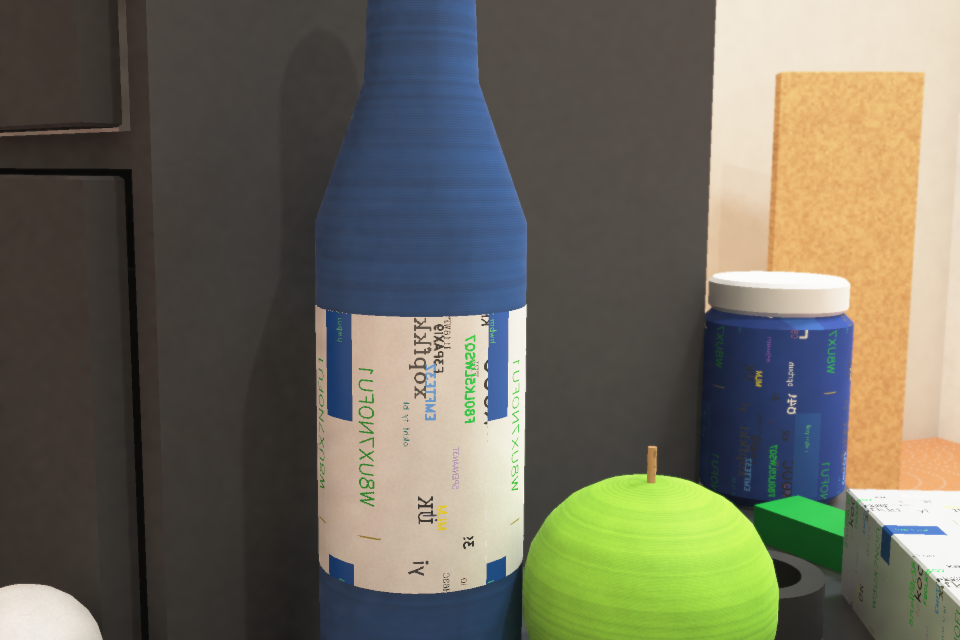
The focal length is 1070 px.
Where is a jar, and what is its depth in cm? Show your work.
Pixel: (776, 387)
Endpoints: (702, 387), (849, 392)
Span in pixels = √((849 − 702)² + (392 − 387)²) = 147 px
True span ≈ 6.6 cm
Distance from the camera = focal length × true span ÷ span in pixels = 1070 × 6.6 ÷ 147 = 48.0 cm
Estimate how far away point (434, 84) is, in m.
0.283
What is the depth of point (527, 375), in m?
0.408
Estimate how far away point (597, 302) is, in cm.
43.6
